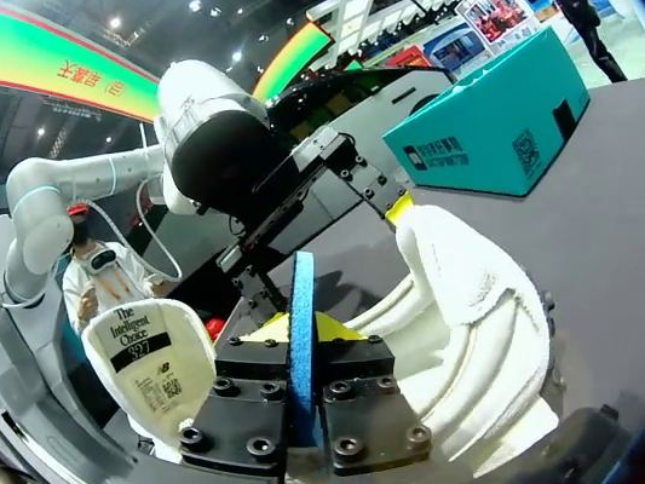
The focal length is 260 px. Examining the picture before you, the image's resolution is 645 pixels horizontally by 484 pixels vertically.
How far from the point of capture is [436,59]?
201.76 inches

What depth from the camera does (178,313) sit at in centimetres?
11.2

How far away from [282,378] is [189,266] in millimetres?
2945

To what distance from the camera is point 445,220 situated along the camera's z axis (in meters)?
0.08

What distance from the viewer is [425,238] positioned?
0.252 ft

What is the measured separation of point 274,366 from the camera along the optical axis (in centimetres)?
7.2

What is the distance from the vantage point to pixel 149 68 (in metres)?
3.74

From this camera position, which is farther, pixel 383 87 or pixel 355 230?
pixel 383 87

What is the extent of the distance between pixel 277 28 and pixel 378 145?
5.44m

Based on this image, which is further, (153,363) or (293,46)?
(293,46)

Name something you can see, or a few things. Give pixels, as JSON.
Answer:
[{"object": "blue insole", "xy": [304, 295]}]

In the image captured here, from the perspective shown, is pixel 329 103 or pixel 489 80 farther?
pixel 329 103

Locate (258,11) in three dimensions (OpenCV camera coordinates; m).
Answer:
(-1.430, -5.472, 4.126)

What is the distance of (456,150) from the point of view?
304mm

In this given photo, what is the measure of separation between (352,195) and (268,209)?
2.40 metres

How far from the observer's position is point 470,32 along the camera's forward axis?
4.51 meters

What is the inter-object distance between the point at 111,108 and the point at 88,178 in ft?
19.31

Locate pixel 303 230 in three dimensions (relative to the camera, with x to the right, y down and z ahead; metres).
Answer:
(-0.197, -0.118, 2.604)
